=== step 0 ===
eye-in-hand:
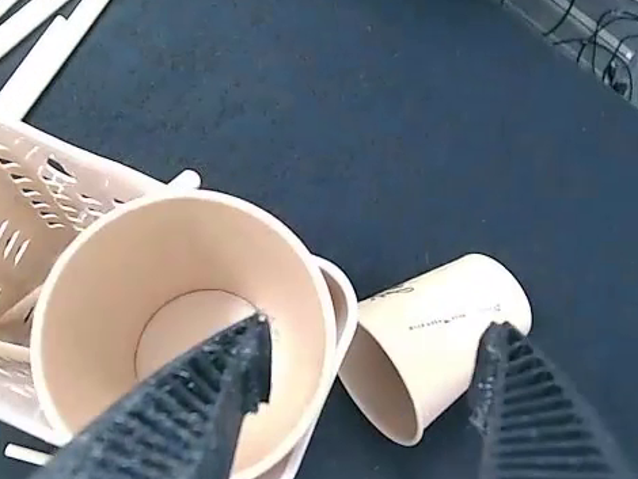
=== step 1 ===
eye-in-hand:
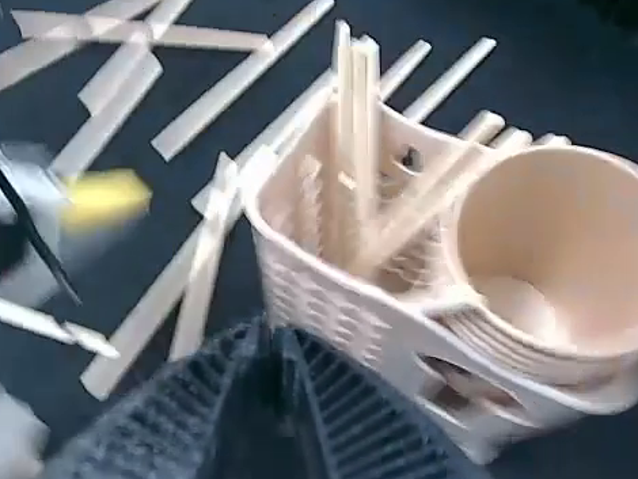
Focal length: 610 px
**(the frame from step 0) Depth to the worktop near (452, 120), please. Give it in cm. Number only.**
38.4

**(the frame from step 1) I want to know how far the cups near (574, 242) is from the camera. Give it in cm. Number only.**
25.0

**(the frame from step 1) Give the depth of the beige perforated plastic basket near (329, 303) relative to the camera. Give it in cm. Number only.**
24.9

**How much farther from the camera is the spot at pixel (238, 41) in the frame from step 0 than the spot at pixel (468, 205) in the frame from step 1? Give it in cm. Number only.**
14.3

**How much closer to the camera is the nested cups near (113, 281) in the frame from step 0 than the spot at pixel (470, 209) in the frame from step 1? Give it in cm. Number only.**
4.4

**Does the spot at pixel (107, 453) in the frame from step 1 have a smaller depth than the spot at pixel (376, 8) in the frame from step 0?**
Yes

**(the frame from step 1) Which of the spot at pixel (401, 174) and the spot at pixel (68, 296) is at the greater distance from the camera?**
spot at pixel (68, 296)

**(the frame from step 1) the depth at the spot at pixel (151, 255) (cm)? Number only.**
38.5

